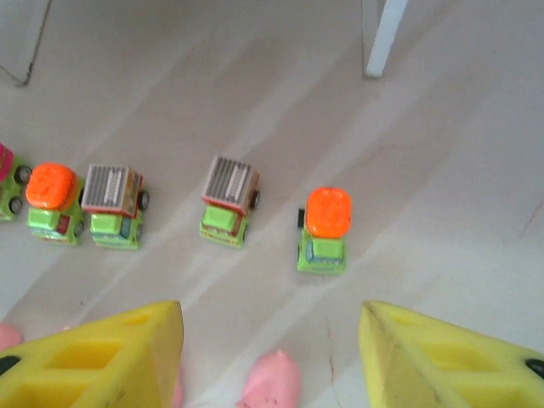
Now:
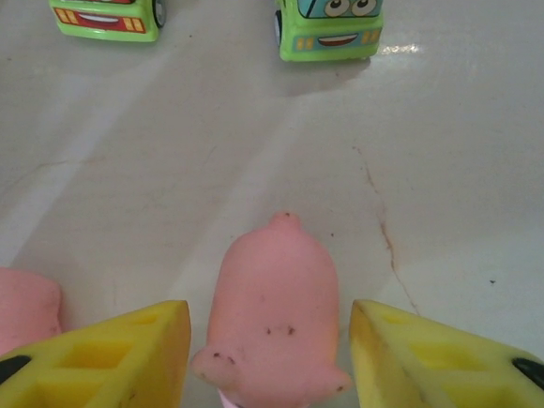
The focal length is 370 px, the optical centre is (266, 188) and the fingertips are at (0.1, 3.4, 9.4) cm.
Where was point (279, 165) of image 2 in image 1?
[287, 319]
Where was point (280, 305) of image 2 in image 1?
[273, 390]
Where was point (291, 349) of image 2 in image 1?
out of view
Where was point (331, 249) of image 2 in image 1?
[302, 369]
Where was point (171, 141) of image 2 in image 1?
[240, 295]
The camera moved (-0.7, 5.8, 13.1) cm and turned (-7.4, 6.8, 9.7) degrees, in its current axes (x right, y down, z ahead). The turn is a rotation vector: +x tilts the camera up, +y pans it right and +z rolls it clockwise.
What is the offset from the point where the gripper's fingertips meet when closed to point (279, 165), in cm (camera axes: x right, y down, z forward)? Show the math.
Match in image 1: (287, 319)
Lens distortion: small
Without the rotation = (287, 319) rotated by (7.4, -6.8, -9.7) degrees = (260, 266)
Disparity in y = 266 − 165 = 101 px
Pixels from centre = 266 − 188 = 78 px
Depth = (focal length × move down − pixels from centre × move ahead) / disparity = (370 × 5.8 − 78 × 13.1) / 101 = (2146 − 1021.8) / 101 = 1124.2 / 101 = 11.1 cm
Right of the camera = (x − centre x) × depth / focal length = (279 − 266) × 11.1 / 370 = 0.4 cm
Down from the camera = (y − centre y) × depth / focal length = (165 − 188) × 11.1 / 370 = -0.7 cm
From the fingertips = (right, down, depth) − fingertips = (0.4, -0.7, 11.1) − (0.1, 3.4, 9.4) = (0.3, -4.1, 1.7) cm
Between the fingers? no
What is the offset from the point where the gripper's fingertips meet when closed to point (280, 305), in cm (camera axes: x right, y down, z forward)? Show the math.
Match in image 1: (273, 390)
Lens distortion: small, but the parallax is too slight for a reliable depth
Depth by eye ≈ 7.9 cm
Right of the camera = (x − centre x) × depth / focal length = (280 − 266) × 7.9 / 370 = 0.3 cm
Down from the camera = (y − centre y) × depth / focal length = (305 − 188) × 7.9 / 370 = 2.5 cm
From the fingertips = (right, down, depth) − fingertips = (0.3, 2.5, 7.9) − (0.1, 3.4, 9.4) = (0.2, -0.9, -1.5) cm
Between the fingers? maybe
